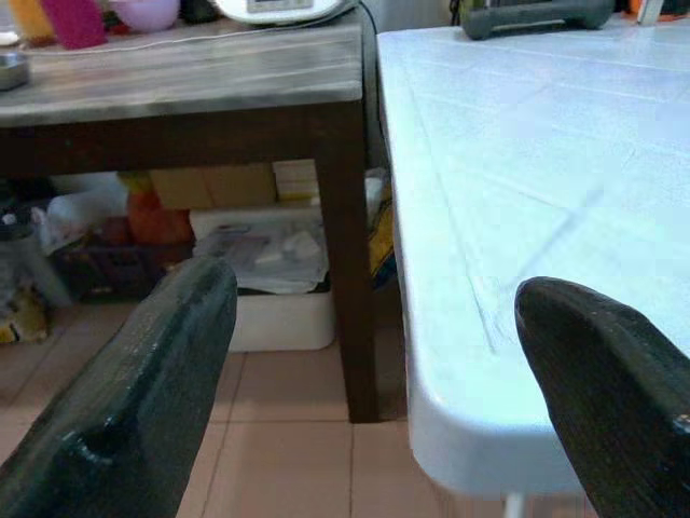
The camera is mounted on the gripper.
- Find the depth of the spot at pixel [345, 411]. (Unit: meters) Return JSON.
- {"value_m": 0.95}
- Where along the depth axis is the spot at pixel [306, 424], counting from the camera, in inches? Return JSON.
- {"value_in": 37}
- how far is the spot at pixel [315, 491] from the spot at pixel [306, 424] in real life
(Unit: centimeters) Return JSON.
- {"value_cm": 14}
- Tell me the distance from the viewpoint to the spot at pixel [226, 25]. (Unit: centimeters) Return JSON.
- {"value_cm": 88}
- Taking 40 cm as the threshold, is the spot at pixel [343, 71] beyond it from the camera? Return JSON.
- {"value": true}
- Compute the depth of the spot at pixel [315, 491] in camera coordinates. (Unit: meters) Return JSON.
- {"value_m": 0.84}
